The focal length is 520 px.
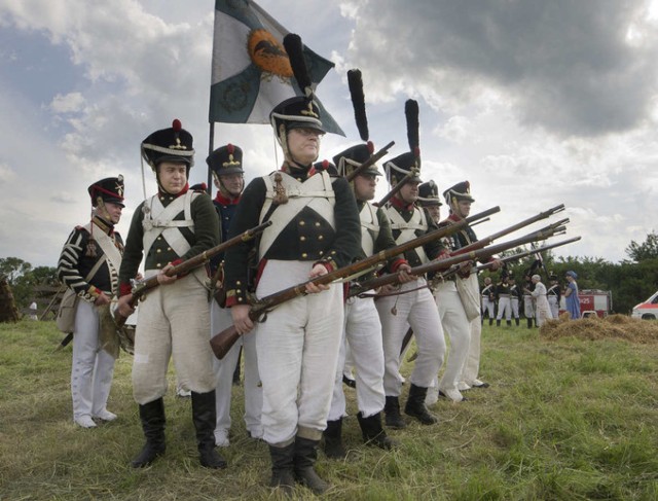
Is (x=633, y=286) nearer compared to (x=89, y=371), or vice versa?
(x=89, y=371)

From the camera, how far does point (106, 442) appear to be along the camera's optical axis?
4992mm

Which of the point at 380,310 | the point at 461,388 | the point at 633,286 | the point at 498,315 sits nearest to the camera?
the point at 380,310

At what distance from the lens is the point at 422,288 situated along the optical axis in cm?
561

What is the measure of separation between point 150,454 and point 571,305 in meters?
20.6

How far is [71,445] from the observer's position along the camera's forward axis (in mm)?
4848

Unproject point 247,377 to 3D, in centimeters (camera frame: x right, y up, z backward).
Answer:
(-83, -129, -526)

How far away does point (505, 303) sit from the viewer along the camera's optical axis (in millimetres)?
21984

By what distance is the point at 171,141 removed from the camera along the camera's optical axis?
460 centimetres

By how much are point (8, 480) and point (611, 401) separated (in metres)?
5.96

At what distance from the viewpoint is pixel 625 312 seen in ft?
140

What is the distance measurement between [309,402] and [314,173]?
1758 mm

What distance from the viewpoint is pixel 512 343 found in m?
13.4

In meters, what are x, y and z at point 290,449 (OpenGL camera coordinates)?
(-0.28, -1.43, -3.71)

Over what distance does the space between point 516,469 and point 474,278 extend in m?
3.79

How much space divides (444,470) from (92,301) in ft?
14.3

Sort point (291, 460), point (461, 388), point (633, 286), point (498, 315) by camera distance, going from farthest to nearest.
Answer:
point (633, 286), point (498, 315), point (461, 388), point (291, 460)

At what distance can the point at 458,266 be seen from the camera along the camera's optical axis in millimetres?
6727

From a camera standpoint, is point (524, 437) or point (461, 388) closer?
point (524, 437)

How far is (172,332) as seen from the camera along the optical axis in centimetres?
438

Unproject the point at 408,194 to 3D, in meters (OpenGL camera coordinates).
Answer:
(0.94, 0.65, -6.05)

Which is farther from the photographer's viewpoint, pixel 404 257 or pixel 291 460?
pixel 404 257

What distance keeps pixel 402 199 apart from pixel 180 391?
393 cm
